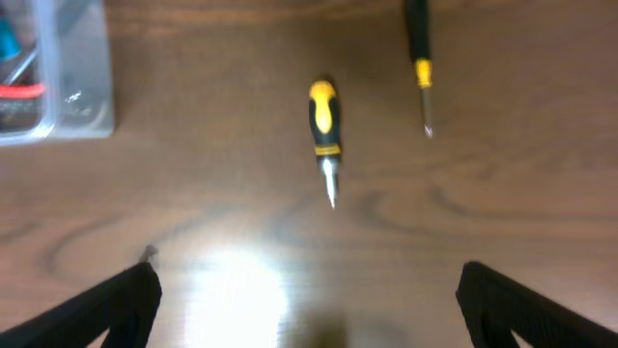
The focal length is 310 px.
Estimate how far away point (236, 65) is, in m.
0.319
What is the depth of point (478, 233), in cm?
32.3
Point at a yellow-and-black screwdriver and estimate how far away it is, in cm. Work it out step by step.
Location: (324, 117)
Edge pixels: (323, 80), (326, 189)
Size in pixels = √((326 − 323)² + (189 − 80)²) = 109 px
Actual size ≈ 10.5 cm
Distance = focal length × actual size / size in pixels = 310 × 10.5 / 109 = 29.9 cm
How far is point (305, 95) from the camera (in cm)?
32.0
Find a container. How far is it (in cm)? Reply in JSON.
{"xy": [61, 61], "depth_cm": 23.4}
